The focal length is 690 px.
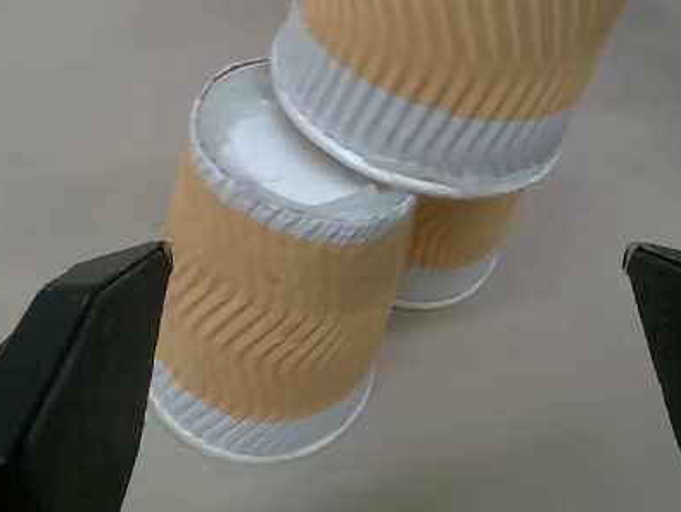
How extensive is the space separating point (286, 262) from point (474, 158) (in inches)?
1.71

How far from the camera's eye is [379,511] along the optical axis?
182 mm

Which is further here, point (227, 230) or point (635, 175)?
point (635, 175)

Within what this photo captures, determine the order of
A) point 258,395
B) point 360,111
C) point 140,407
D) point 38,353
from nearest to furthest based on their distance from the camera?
point 38,353 → point 140,407 → point 360,111 → point 258,395

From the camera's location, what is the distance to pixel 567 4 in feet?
0.396

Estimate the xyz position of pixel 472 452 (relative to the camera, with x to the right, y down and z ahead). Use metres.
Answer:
(0.038, 0.056, 0.198)

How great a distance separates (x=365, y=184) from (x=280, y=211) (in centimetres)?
2.0

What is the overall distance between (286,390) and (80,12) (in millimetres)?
216

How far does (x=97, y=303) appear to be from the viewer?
0.245 feet

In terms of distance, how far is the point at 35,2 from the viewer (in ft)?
0.957

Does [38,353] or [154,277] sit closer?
[38,353]

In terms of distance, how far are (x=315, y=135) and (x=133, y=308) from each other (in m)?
0.064

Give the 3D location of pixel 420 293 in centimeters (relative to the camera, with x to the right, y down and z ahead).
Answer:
(2.6, 1.2, 22.2)

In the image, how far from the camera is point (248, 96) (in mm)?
147

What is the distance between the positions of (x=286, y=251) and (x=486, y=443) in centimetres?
10.2

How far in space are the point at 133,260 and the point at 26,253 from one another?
0.463 ft

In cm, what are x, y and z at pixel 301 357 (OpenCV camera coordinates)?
(-0.9, 2.3, 15.4)

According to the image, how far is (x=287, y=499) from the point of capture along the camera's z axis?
0.180 m

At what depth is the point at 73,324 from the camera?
71mm

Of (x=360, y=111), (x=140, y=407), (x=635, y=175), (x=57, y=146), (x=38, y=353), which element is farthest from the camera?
(x=635, y=175)

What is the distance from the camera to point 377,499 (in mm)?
184

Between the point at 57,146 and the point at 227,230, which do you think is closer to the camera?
the point at 227,230

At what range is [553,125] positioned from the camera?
14.4cm
